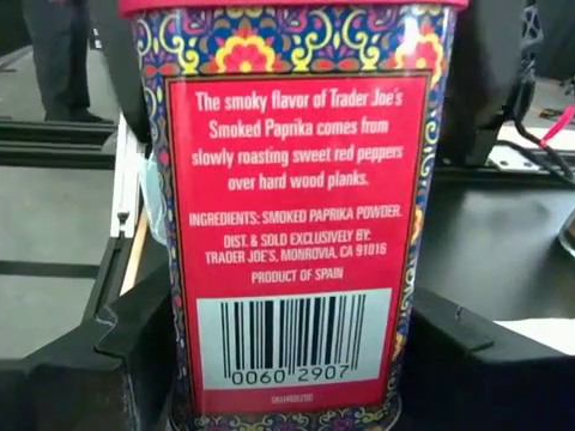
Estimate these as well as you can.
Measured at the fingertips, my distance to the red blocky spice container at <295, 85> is 7 cm.
